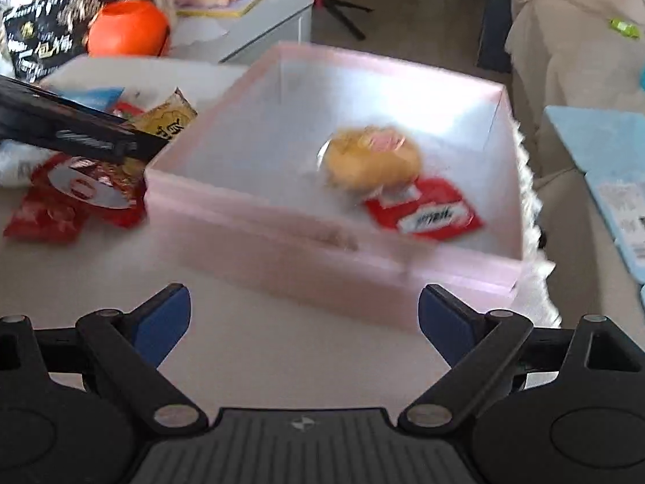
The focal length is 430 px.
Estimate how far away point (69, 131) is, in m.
0.184
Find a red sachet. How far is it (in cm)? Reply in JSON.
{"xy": [429, 209], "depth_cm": 28.2}
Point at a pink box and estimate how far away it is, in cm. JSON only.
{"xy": [240, 204], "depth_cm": 19.9}
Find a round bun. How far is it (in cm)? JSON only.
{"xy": [365, 160], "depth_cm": 28.4}
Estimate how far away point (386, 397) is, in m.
0.189
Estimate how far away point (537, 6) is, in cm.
118.4
